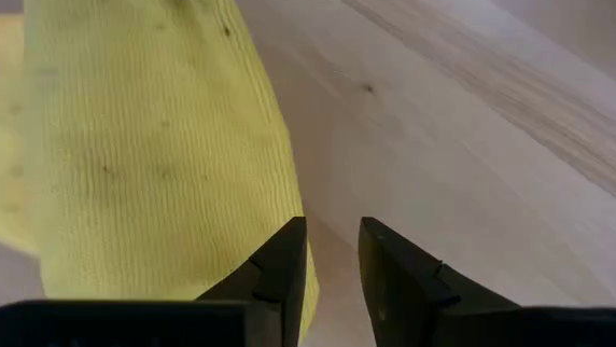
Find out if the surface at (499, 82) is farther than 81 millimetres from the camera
yep
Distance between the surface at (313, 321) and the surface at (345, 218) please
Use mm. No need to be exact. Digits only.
49
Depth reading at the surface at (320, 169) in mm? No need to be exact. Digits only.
171
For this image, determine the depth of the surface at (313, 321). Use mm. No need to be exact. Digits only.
160
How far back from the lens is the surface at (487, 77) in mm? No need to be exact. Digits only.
171
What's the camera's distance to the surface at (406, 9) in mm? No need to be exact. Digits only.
182
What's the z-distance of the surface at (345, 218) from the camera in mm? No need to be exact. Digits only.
166
